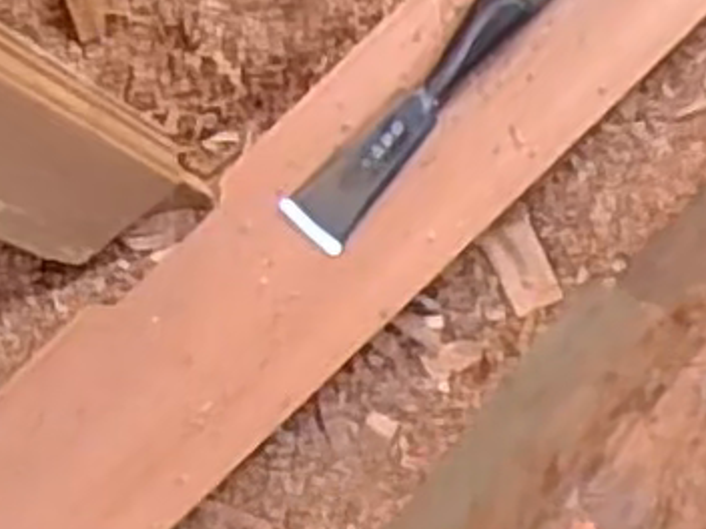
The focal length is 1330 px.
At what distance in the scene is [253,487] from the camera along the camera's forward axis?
0.690 metres

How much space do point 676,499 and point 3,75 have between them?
12.31 inches

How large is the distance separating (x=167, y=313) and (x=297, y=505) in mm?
141

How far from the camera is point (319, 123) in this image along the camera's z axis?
633 millimetres

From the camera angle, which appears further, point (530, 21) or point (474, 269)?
point (474, 269)

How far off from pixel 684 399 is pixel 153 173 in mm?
280

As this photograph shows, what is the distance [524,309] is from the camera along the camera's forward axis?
27.25 inches

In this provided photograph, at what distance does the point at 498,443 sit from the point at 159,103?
0.795 feet

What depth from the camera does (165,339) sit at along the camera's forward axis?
616 millimetres

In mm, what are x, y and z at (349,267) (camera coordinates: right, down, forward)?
(-2, 1, 636)

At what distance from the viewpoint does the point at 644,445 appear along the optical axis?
48.9 centimetres

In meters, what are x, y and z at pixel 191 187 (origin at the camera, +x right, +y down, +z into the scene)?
(-0.083, -0.040, 0.681)

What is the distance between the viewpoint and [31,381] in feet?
2.028

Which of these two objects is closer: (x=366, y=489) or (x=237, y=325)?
(x=237, y=325)

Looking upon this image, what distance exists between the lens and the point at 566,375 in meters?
0.626

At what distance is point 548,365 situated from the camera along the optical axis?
2.164ft

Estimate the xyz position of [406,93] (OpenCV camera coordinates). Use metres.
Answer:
(0.025, -0.081, 0.631)

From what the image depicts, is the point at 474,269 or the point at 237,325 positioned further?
the point at 474,269

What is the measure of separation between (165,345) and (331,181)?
11.0 centimetres

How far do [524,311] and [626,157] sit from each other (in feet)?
0.305

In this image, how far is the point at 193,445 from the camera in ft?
2.043
